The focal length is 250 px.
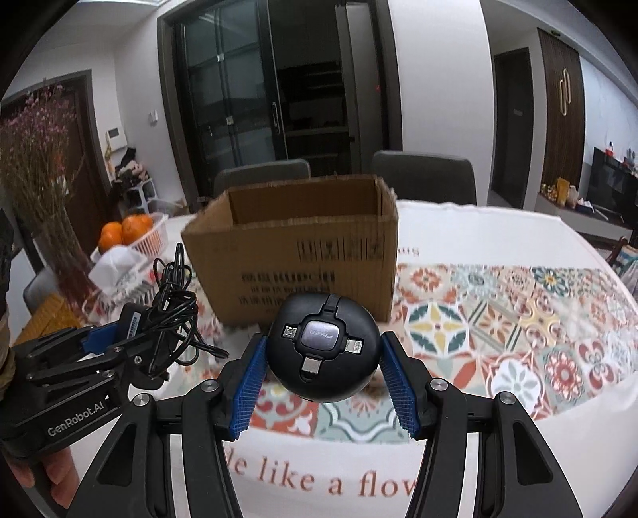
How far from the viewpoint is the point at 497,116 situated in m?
2.285

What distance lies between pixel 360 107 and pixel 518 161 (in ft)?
7.617

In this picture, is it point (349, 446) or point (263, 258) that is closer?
point (349, 446)

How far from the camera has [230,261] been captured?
0.249m

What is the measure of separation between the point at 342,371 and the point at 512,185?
3.490 m

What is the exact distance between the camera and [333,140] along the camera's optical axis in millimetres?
2932

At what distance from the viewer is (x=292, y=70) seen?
7.959 feet

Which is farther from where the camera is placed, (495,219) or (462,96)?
(462,96)

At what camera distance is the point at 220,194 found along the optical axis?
30.41 inches

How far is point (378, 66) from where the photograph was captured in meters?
1.075

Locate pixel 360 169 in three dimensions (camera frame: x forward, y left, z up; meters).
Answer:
(1.569, -0.263, 0.725)

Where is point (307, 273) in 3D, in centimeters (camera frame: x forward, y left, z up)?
(24.8, 1.5, 0.1)

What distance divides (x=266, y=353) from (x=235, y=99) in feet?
5.671

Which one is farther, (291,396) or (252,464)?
(291,396)

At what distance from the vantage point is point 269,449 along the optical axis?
18.7cm

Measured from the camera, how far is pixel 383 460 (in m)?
0.170

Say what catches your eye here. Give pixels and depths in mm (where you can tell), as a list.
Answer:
- round black multi-plug cable reel (321,352)
- open cardboard box (294,254): 234 mm
- cord (171,314)
- patterned tablecloth (499,319): 273 mm

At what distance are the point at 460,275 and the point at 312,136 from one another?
3.195m
